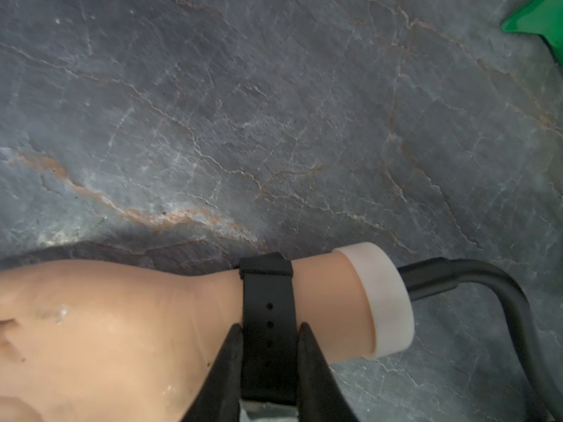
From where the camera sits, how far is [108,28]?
4.30 inches

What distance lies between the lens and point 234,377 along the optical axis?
0.233ft

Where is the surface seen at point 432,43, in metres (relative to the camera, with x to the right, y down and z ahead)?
(0.096, -0.101, 0.157)

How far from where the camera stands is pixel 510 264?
0.615 feet

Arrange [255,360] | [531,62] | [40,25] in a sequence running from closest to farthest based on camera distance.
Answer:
1. [255,360]
2. [40,25]
3. [531,62]

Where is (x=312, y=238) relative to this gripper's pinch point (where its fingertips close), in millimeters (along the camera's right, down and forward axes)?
(25, -33, 49)

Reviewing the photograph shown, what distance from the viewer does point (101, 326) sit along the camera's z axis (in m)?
0.09

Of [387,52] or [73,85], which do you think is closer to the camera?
[73,85]

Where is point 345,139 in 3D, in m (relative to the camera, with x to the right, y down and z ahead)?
(0.038, -0.040, 0.146)

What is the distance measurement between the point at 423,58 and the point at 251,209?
142mm

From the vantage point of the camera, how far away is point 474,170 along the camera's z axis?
173mm

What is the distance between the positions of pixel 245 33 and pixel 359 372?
20.4 centimetres

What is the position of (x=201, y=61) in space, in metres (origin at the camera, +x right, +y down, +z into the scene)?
(-0.043, -0.074, 0.122)

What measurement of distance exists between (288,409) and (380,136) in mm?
141

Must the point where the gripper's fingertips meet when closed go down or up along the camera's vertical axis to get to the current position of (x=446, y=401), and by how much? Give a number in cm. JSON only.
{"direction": "down", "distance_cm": 7.8}

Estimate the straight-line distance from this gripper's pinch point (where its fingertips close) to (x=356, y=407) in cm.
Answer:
11.2

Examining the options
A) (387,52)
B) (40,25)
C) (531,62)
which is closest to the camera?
(40,25)

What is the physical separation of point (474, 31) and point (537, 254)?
0.521ft

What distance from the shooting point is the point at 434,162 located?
0.16 metres

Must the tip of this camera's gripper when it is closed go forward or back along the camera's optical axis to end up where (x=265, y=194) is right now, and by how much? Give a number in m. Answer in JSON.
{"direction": "forward", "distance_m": 0.040}

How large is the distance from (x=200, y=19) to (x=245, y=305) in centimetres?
13.4

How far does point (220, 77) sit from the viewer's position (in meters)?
0.12

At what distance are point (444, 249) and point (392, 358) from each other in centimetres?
7.8

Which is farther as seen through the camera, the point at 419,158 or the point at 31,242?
the point at 419,158

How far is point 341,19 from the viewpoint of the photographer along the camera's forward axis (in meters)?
0.14

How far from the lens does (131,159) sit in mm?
116
